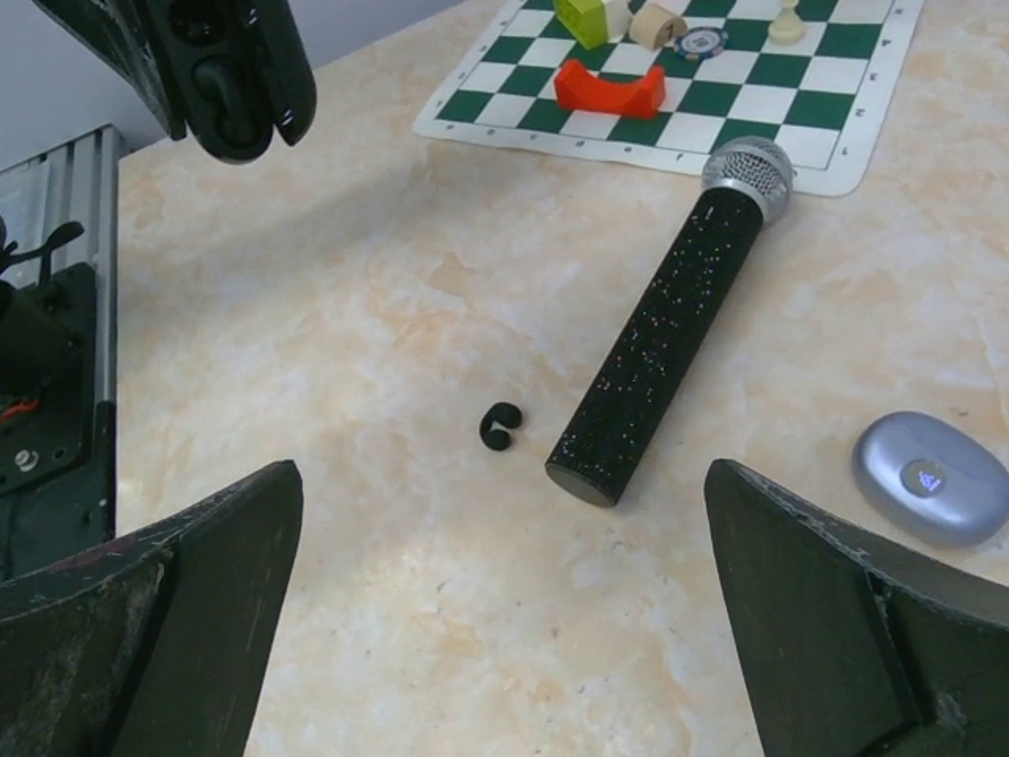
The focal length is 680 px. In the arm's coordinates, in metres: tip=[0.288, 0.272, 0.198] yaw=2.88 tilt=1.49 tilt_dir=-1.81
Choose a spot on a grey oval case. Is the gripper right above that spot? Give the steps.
Grey oval case: pixel (932, 480)
Spot straight below the gripper: (598, 671)
Error right in the picture ≈ 0.146 m
Error up in the picture ≈ 0.060 m
Picture right, in the arm's axes = (cos(yaw), sin(yaw)) = (cos(2.88), sin(2.88)) = (-0.966, 0.259)
Picture up, in the arm's axes = (-sin(yaw), cos(yaw)) = (-0.259, -0.966)
Move = error right × picture right + error up × picture up = 0.146 × (-0.966, 0.259) + 0.060 × (-0.259, -0.966) = (-0.157, -0.020) m
Goal = tip + move = (0.288, 0.272) + (-0.157, -0.020) = (0.131, 0.252) m
Distance to move = √((-0.157)² + (-0.020)²) = 0.158 m
Lined up (within 0.02 m)? 0.158 ≥ 0.02, so no
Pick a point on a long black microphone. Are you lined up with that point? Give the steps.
Long black microphone: pixel (746, 172)
Spot straight below the gripper: (598, 671)
Error right in the picture ≈ 0.103 m
Error up in the picture ≈ 0.239 m
Picture right, in the arm's axes = (cos(yaw), sin(yaw)) = (cos(2.88), sin(2.88)) = (-0.966, 0.259)
Picture up, in the arm's axes = (-sin(yaw), cos(yaw)) = (-0.259, -0.966)
Move = error right × picture right + error up × picture up = 0.103 × (-0.966, 0.259) + 0.239 × (-0.259, -0.966) = (-0.161, -0.204) m
Goal = tip + move = (0.288, 0.272) + (-0.161, -0.204) = (0.127, 0.068) m
Distance to move = √((-0.161)² + (-0.204)²) = 0.260 m
Lined up (within 0.02 m)? 0.260 ≥ 0.02, so no
